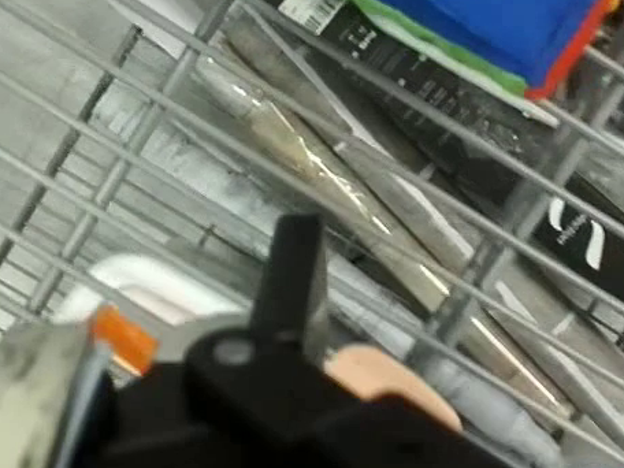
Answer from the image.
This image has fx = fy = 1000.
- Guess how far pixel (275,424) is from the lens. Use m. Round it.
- About 0.10 m.
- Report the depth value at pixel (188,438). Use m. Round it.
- The depth is 0.12 m.
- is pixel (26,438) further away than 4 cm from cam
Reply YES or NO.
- YES.
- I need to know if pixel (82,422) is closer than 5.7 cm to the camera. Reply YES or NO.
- NO.
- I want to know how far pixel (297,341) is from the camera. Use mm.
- I'd estimate 119 mm.
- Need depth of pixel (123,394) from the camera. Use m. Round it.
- Depth: 0.12 m.
